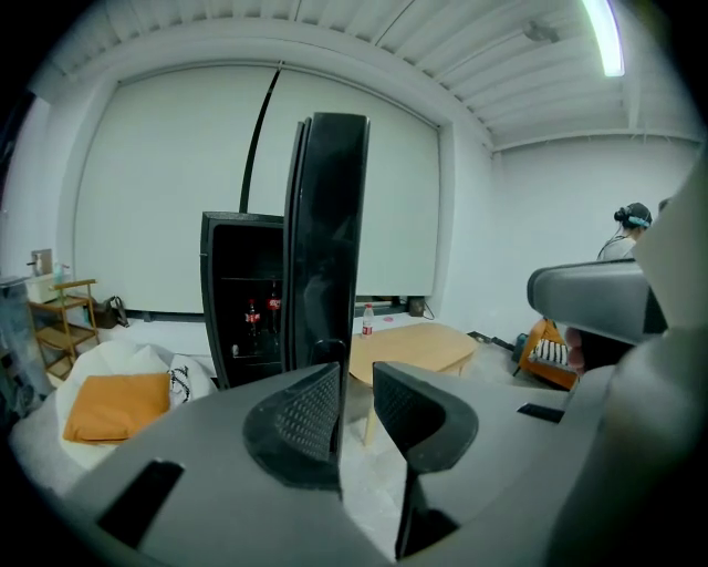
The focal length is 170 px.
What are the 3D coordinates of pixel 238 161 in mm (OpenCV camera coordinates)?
(-778, -806, 823)

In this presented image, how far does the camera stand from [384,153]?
1210 millimetres

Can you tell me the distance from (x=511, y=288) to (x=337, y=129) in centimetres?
245.6

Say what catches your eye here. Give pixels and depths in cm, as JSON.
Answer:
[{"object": "open fridge door", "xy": [326, 233], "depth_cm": 10.1}]

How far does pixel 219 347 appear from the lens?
36.7cm

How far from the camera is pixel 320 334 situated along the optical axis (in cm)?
10.9

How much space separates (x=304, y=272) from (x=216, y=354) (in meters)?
0.488

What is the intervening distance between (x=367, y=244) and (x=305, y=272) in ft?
4.101

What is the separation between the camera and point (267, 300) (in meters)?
0.631

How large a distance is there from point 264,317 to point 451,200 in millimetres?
1792

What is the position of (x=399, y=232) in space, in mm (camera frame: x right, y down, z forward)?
(381, -444, 1397)

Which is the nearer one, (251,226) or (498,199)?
(251,226)

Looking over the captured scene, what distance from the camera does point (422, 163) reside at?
4.484 ft

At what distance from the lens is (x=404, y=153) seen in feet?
4.199

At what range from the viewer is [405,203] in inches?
53.91

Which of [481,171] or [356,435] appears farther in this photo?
[481,171]

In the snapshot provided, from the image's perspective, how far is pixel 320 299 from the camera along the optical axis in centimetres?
10.6

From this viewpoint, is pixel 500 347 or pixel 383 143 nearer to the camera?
pixel 383 143
